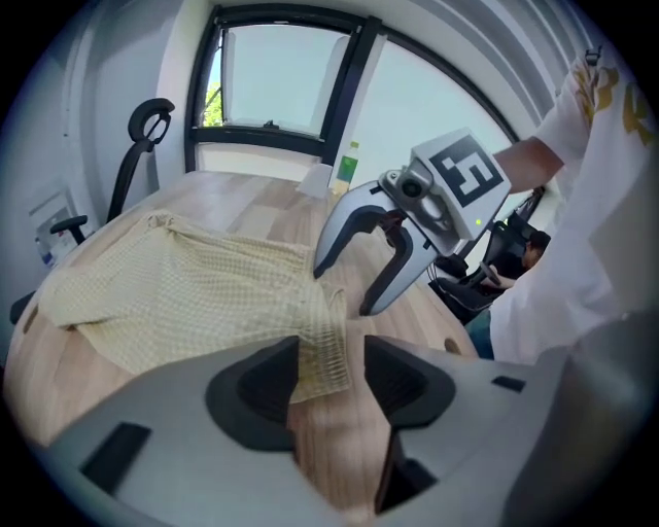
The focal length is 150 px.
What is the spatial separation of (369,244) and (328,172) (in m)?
0.282

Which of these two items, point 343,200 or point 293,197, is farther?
point 293,197

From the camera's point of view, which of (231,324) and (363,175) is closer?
(231,324)

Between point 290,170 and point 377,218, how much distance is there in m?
0.946

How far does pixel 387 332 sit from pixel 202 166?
1.322 m

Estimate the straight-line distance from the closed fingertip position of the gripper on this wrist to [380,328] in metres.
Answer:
0.085

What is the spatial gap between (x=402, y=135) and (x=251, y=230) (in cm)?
106.7

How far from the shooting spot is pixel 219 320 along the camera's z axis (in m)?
0.107

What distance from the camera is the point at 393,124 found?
0.716m

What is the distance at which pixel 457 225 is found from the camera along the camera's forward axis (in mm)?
120

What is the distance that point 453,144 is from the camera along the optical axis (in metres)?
0.095

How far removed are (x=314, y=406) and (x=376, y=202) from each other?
7.43 inches

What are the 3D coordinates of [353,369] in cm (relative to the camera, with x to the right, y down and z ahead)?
(2.2, 10.2, 12.9)

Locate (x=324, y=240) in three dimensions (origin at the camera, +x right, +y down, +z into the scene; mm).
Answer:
(-5, -21, 146)

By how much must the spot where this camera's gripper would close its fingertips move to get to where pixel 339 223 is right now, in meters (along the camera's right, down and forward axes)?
(0.001, -0.090, 0.034)

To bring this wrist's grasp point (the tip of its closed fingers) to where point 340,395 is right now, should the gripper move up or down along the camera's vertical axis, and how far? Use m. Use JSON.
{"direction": "down", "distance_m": 0.061}

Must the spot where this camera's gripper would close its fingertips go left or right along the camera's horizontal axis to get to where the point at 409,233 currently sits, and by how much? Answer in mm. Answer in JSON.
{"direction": "right", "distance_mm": 67}

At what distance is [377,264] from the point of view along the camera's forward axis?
0.275m

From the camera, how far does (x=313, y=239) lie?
0.283m

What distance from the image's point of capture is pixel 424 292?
0.245 m

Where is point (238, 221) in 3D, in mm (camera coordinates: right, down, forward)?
(-174, -77, 265)

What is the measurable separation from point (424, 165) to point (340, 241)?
10.4cm

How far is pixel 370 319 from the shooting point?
0.587 ft

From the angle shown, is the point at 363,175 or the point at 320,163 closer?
the point at 320,163

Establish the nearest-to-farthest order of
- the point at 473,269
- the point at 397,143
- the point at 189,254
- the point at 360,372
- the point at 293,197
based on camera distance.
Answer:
the point at 360,372
the point at 189,254
the point at 293,197
the point at 397,143
the point at 473,269

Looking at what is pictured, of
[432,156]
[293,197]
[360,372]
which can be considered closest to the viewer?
[432,156]

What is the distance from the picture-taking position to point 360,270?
250 mm
